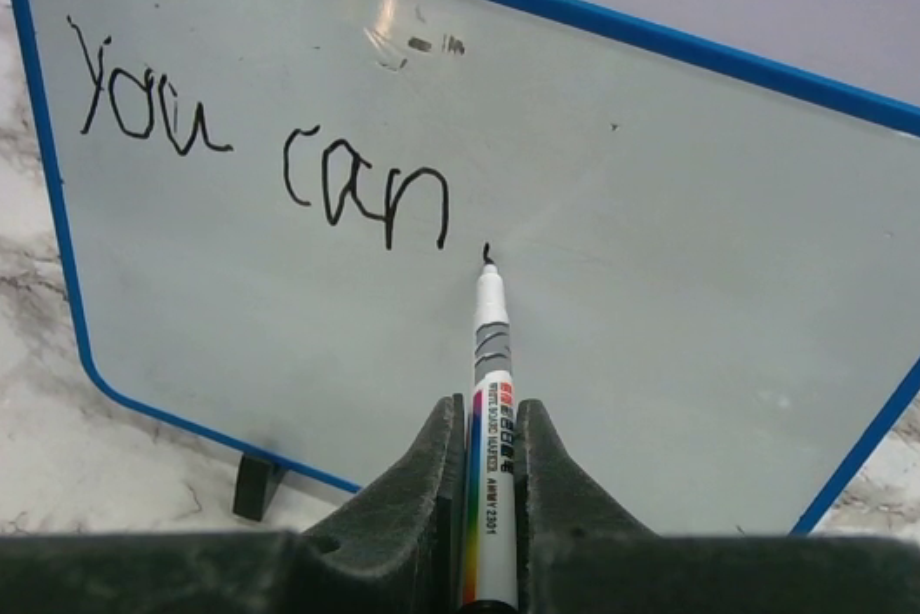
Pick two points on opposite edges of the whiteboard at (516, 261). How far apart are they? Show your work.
Actual span ≈ 29.9 cm
Opposite edges: (36, 112), (919, 386)
Apparent span = √((919 - 36)² + (386 - 112)²) = 925 px
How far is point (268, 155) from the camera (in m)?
0.21
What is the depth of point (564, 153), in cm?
19.5
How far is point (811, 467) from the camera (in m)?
0.23
